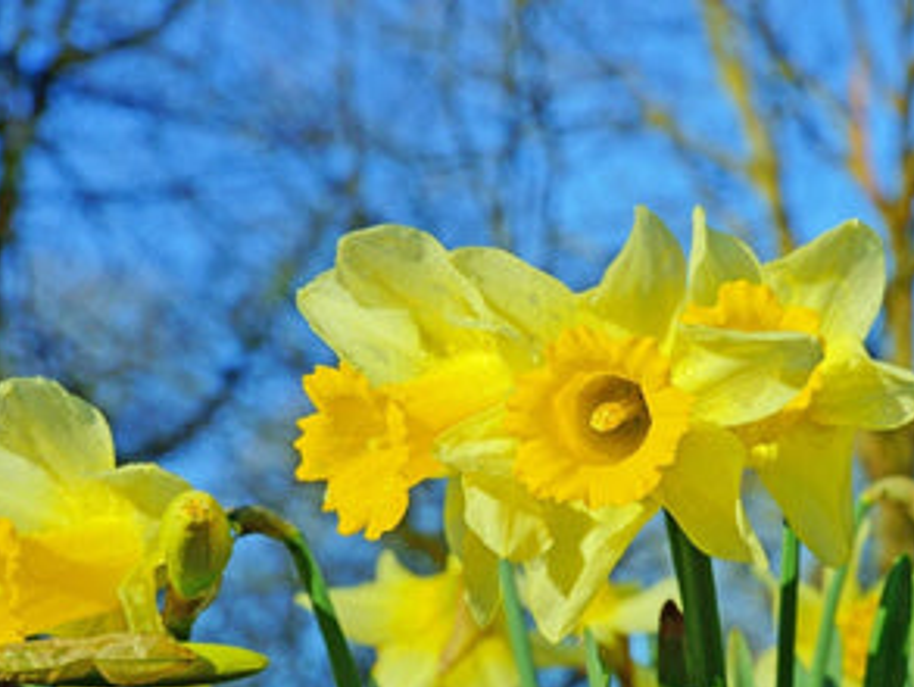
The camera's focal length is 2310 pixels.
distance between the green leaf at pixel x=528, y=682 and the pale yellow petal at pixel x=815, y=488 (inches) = 5
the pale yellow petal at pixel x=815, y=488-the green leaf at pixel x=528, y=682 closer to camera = pale yellow petal
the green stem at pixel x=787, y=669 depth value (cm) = 59
